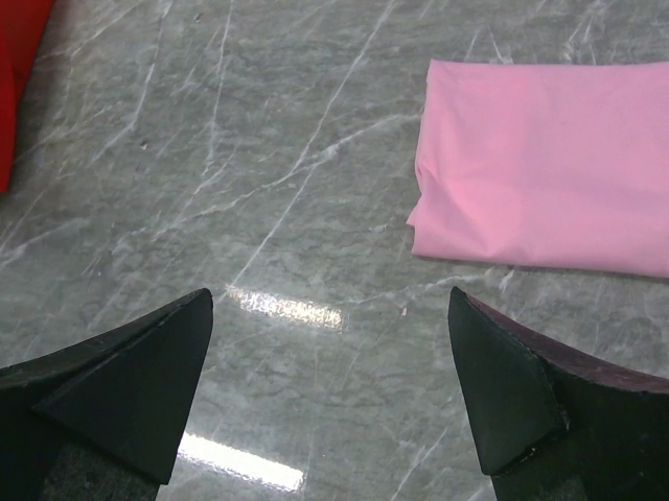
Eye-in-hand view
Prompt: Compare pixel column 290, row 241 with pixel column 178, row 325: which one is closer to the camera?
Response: Pixel column 178, row 325

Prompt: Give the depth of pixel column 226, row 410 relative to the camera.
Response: Roughly 36.7 cm

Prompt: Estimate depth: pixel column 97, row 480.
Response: Roughly 8.2 cm

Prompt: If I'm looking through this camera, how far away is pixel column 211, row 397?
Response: Roughly 37.3 cm

